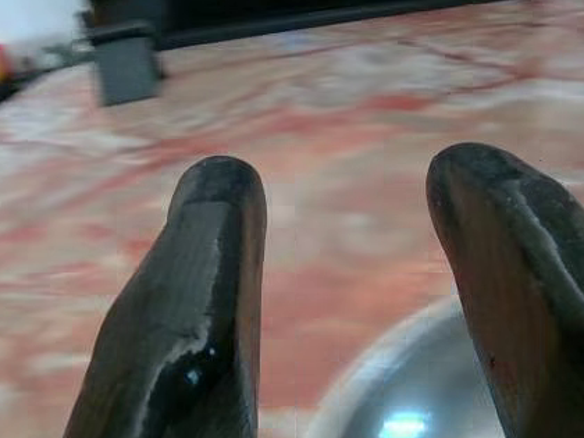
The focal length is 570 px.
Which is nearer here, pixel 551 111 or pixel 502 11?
pixel 551 111

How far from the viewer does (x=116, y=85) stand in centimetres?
60.0

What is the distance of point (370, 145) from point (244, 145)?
97 mm

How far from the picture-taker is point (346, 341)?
21.6cm

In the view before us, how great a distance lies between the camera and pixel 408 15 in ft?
2.579

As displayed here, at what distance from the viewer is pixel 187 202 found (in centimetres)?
7.9

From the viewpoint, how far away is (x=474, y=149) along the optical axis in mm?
93

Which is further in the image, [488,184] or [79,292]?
[79,292]

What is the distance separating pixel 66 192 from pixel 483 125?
11.65 inches

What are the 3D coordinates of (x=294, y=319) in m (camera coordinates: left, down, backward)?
(-0.001, 0.042, -0.239)

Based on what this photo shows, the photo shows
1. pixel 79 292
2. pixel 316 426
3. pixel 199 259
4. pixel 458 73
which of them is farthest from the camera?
pixel 458 73

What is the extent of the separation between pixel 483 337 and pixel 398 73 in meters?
0.470

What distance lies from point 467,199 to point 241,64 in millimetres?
610

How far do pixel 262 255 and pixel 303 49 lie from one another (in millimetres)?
641

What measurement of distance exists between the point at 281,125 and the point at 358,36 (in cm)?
32.6

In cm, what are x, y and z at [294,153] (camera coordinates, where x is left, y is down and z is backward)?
(-0.1, -4.6, -39.7)

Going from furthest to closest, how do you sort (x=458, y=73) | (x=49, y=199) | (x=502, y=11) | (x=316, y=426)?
(x=502, y=11), (x=458, y=73), (x=49, y=199), (x=316, y=426)

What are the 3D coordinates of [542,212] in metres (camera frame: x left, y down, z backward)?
(-0.031, -0.001, -0.070)

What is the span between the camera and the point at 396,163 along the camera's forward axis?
358 millimetres

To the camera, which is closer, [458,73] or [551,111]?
[551,111]

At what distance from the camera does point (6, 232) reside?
0.356 metres

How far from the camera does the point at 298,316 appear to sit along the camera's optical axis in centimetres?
24.1

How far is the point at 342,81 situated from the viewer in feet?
1.735
